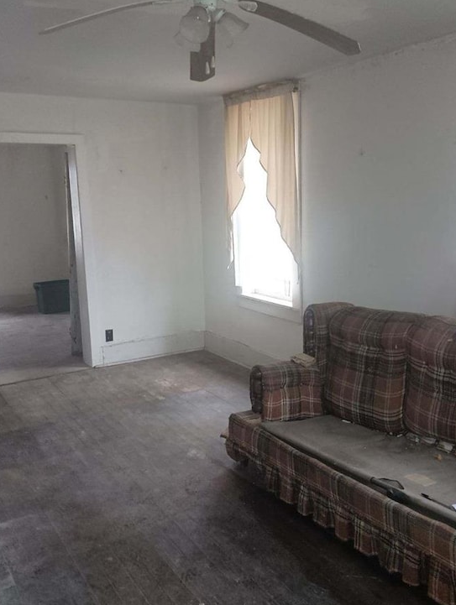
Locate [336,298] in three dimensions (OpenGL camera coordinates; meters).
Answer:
(0.80, 0.03, -4.21)

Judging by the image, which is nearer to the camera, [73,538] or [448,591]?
[448,591]

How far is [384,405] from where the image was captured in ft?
9.25

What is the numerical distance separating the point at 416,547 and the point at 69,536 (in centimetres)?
157

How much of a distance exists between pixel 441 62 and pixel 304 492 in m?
2.46

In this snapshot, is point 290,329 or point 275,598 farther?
point 290,329

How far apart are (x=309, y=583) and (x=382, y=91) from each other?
113 inches

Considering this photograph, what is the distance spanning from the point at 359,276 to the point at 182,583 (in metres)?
2.37

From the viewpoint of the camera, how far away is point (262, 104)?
453cm

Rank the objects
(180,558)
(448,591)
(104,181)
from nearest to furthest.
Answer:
(448,591)
(180,558)
(104,181)

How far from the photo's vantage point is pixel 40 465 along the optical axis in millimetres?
3461

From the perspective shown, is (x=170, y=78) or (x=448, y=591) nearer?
(x=448, y=591)

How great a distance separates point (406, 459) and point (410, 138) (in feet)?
6.45

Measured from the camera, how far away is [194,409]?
4.30 m

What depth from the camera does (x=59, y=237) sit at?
346 inches

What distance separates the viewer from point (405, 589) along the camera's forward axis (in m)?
2.25

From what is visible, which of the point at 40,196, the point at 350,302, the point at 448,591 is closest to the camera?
the point at 448,591

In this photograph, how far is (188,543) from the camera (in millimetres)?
2615

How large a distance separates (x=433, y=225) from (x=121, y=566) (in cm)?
250

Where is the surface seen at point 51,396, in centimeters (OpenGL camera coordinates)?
(-143, -76, -469)

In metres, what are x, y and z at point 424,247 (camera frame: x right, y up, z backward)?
(1.20, 0.34, -3.47)

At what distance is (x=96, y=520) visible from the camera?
9.30 ft

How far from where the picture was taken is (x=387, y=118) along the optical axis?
3.60 m
